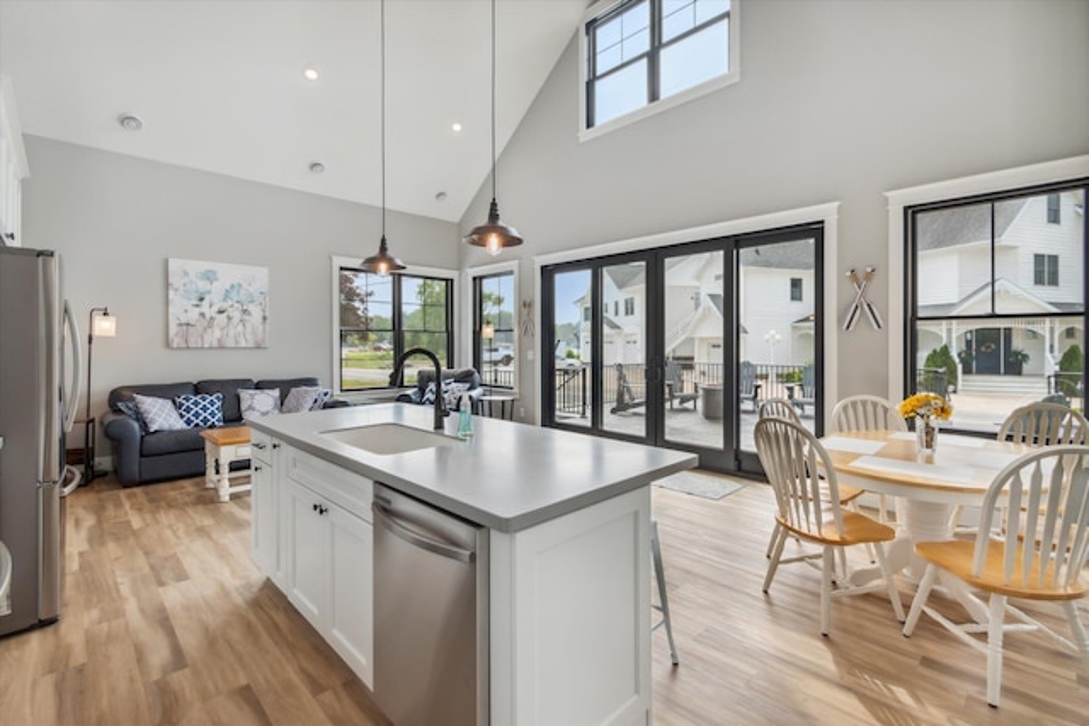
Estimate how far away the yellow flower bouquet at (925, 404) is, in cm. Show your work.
Edge pixels: (898, 407), (952, 409)
Physical size ≈ 27.2 cm
Size in pixels = √((952 - 898)² + (409 - 407)²) = 54 px
Focal length ≈ 520 px
Distance = focal length · physical size / size in pixels = 520 · 27.2 / 54 = 261.9 cm
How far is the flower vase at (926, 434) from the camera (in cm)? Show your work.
Edge pixels: (926, 416), (926, 453)
Physical size ≈ 18.9 cm
Size in pixels = 453 - 416 = 37 px
Distance = focal length · physical size / size in pixels = 520 · 18.9 / 37 = 265.6 cm
